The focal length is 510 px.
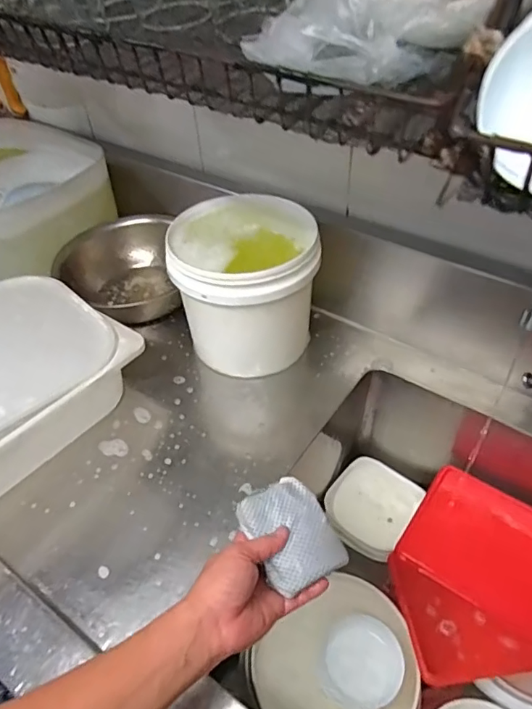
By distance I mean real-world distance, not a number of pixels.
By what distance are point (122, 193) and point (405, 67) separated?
72.7 cm

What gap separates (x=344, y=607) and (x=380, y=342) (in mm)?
396

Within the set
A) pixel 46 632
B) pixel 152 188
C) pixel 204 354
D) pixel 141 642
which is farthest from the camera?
pixel 152 188

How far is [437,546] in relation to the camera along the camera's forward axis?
767 mm

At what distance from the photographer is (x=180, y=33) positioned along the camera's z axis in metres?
0.573

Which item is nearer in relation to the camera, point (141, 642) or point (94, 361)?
point (141, 642)

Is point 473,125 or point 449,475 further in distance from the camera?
point 449,475

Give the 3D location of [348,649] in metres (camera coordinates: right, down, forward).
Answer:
(0.111, 0.395, 0.681)

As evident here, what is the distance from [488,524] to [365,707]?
1.014 ft

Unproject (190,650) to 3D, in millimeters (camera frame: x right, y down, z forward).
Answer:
(-62, 242, 416)

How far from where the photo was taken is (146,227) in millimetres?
995

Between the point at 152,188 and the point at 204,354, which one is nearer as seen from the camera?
the point at 204,354

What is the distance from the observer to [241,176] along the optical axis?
44.81 inches

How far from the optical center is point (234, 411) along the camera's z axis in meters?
0.738

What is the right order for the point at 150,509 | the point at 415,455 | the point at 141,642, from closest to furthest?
1. the point at 141,642
2. the point at 150,509
3. the point at 415,455

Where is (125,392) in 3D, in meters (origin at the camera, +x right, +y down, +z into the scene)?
(-0.217, 0.058, 0.783)

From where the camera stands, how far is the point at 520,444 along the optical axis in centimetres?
79.2

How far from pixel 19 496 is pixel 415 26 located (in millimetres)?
668

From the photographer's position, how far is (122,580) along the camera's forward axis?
590 mm

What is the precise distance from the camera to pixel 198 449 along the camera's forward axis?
70.7 cm

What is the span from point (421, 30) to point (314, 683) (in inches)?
29.15

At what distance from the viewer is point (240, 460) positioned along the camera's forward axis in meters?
0.686

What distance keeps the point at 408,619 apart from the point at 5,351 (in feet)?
2.184
